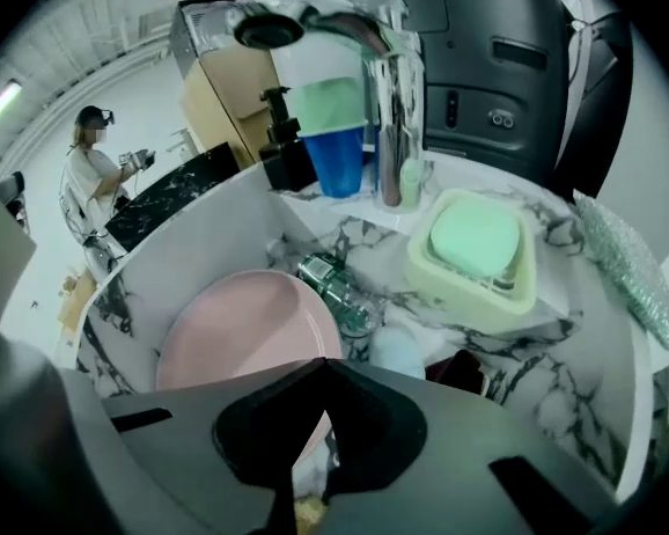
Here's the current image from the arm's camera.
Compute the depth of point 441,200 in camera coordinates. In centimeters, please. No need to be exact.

The depth is 14 cm.

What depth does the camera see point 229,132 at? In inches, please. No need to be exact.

Its depth is about 18 in.

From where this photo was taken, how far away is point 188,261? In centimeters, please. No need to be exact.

Looks like 20 cm.

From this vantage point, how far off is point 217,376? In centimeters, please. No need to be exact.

19 cm, roughly.

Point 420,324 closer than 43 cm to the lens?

yes

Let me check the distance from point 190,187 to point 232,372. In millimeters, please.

Close to 613 mm.

